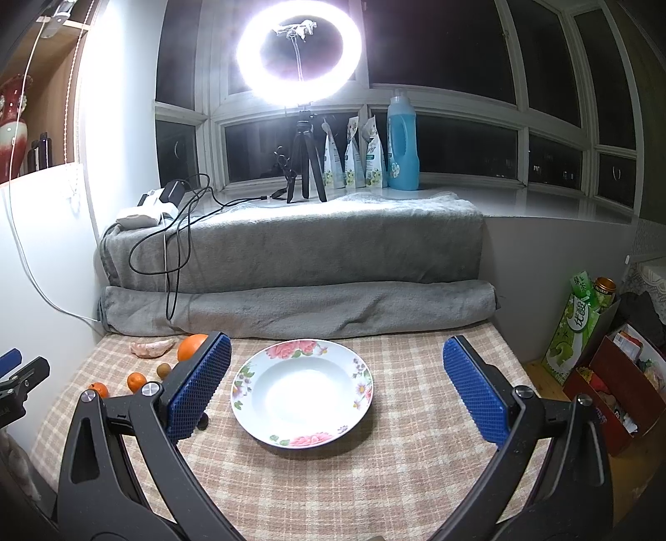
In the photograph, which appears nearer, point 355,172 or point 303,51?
point 303,51

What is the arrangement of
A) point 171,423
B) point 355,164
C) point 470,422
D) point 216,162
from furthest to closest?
point 216,162
point 355,164
point 470,422
point 171,423

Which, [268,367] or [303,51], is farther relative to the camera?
[303,51]

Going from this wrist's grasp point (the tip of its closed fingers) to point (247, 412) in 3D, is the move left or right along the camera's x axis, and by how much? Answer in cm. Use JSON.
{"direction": "left", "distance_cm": 10.7}

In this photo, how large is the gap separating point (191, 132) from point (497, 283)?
126.3 centimetres

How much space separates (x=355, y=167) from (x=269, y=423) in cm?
69.2

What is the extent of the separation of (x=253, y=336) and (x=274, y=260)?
138 mm

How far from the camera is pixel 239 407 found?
0.847 feet

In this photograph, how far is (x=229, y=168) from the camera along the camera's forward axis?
1123 millimetres

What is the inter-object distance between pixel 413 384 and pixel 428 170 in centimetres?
107.0

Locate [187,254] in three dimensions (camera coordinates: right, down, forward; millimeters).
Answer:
(-274, -16, 422)

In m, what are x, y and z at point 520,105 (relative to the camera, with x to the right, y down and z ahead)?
(1.003, -0.852, 0.920)

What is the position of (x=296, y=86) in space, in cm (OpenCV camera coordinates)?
(-8.0, -37.0, 44.2)

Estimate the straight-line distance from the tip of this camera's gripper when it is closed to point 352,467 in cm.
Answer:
19.8

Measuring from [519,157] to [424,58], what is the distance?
0.729 m

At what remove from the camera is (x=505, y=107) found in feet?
3.058

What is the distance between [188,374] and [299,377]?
28.8cm

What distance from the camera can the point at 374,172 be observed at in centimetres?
73.8

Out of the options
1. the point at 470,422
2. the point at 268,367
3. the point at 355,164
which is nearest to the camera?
the point at 470,422

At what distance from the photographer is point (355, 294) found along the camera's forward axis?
42.4 centimetres

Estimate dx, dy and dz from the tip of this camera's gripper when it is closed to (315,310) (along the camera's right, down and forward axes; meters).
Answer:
(-0.035, 0.043, 0.298)

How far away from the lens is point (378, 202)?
45.2 centimetres

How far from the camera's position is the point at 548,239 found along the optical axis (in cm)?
41.3

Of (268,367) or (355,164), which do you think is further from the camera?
(355,164)

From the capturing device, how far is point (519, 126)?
968mm

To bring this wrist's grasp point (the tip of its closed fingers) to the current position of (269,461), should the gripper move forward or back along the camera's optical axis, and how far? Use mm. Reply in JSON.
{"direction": "forward", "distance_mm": 85}

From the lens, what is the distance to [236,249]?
16.54 inches
